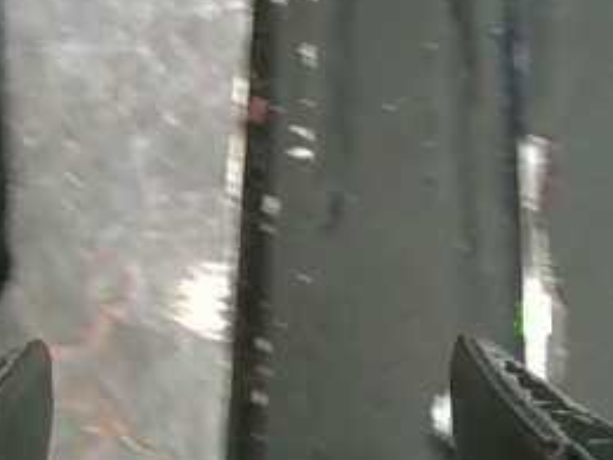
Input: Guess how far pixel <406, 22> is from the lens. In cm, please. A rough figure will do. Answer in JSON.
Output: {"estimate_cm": 23}
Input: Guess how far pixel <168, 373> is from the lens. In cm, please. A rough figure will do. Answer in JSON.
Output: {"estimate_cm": 20}
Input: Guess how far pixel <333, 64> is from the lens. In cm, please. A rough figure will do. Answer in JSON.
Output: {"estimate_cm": 22}
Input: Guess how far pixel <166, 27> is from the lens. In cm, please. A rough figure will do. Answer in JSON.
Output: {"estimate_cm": 22}
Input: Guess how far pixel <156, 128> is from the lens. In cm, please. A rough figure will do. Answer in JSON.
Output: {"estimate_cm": 22}
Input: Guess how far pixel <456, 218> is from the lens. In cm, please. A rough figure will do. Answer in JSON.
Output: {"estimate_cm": 22}
